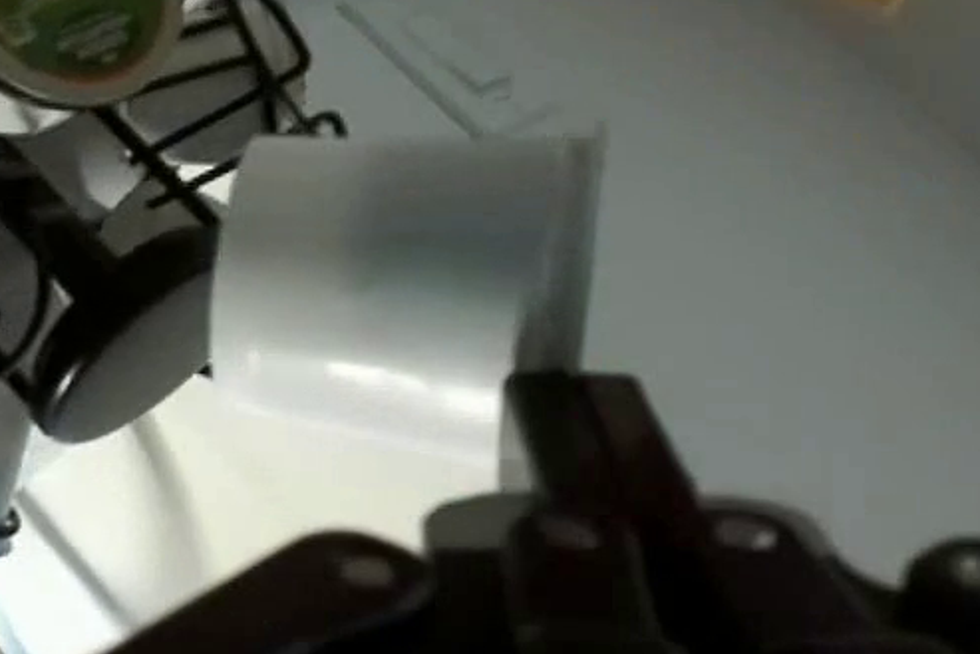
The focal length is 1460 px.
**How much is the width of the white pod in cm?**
4.7 centimeters

